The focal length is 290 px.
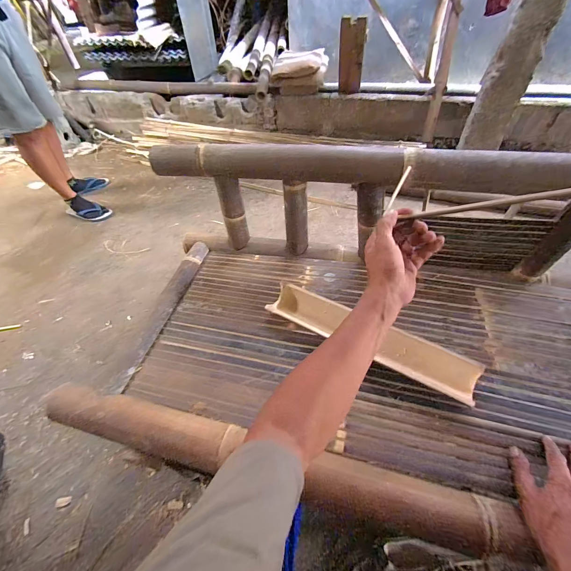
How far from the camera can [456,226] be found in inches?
26.45

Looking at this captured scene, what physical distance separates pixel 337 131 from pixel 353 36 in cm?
44.0

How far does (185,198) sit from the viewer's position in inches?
67.78

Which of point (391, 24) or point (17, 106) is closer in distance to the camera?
point (17, 106)

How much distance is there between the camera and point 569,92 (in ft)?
4.57

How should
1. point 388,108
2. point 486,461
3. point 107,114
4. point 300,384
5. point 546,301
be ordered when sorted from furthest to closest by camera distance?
point 107,114, point 388,108, point 546,301, point 486,461, point 300,384

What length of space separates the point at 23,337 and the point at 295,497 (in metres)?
1.29

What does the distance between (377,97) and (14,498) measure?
2.17m

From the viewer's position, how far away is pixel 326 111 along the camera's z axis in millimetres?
1664

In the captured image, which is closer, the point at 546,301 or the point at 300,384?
the point at 300,384

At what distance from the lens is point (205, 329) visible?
663mm

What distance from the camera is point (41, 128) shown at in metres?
1.26

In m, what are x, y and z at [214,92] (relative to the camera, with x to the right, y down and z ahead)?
(-0.509, -1.370, 2.007)

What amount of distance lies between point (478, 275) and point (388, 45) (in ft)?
5.55

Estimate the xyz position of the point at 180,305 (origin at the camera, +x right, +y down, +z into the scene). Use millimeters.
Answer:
(-266, 49, 722)

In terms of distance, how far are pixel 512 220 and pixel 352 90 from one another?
1410 mm

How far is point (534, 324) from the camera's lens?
2.062 feet

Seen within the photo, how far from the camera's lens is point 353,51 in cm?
148.1

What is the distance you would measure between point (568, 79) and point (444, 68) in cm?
77.6

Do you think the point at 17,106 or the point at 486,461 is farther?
the point at 17,106

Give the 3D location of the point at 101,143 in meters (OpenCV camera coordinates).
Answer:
(-1.396, -1.074, 2.136)

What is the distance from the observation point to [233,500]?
0.22 meters

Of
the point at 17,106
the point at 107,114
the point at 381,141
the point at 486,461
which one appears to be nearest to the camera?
the point at 486,461
